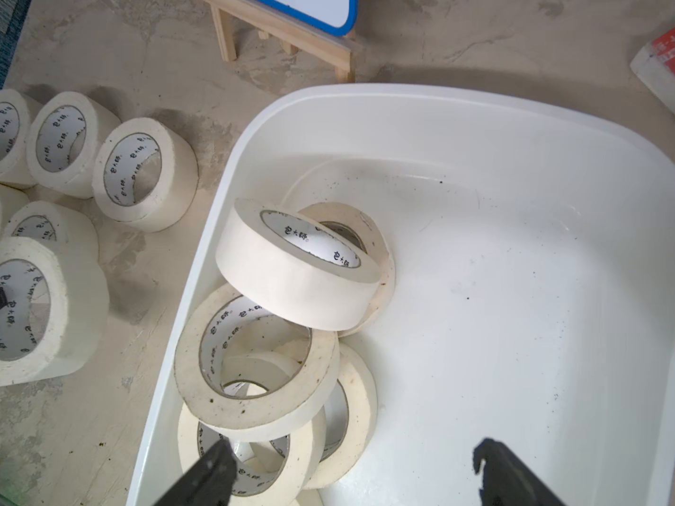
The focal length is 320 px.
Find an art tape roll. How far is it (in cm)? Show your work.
Pixel: (283, 258)
Opposite edges: (223, 231), (368, 304)
Span in the image = √((368 - 223)² + (304 - 231)²) = 162 px
Real span ≈ 10.4 cm
Distance from the camera = focal length · real span / span in the image = 320 · 10.4 / 162 = 20.5 cm
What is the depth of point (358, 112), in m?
0.27
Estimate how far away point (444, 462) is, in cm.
28.3
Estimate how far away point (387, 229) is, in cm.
32.0
